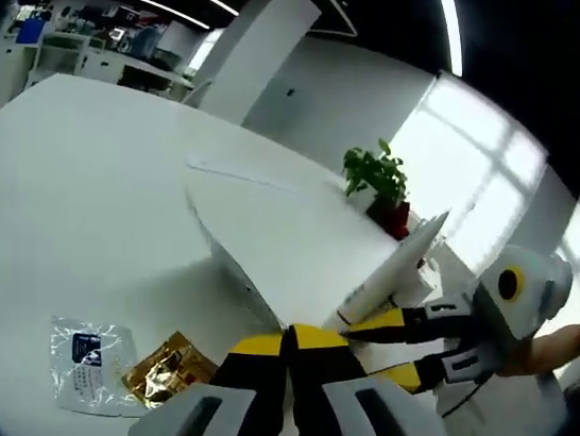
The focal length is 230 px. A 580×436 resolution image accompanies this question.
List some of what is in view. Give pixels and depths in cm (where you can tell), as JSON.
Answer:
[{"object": "potted plant", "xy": [381, 179], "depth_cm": 96.9}, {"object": "gold packet", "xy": [164, 368]}, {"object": "broad pale sheet", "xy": [285, 233], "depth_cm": 38.9}, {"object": "clear sachet", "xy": [91, 364]}]

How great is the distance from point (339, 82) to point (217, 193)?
315.3 cm

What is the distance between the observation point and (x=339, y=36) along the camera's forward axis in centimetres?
274.4

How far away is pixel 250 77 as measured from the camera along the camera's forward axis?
8.139ft

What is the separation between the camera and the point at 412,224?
7.230ft

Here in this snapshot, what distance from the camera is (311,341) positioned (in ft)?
0.29

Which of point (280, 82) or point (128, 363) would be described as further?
point (280, 82)

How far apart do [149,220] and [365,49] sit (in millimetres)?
3649

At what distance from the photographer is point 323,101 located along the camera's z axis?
2.87 metres

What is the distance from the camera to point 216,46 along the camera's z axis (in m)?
2.31

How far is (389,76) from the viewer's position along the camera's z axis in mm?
2360

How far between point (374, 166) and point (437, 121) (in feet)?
6.43

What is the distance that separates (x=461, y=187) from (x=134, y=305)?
2.75 m

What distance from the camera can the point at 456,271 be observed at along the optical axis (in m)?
1.89

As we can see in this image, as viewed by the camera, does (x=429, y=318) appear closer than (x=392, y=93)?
Yes

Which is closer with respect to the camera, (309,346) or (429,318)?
(309,346)

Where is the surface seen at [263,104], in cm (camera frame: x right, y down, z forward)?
(-41.8, -189.7, 341.5)

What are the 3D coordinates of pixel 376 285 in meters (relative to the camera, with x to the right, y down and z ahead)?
(0.085, 0.065, 0.200)
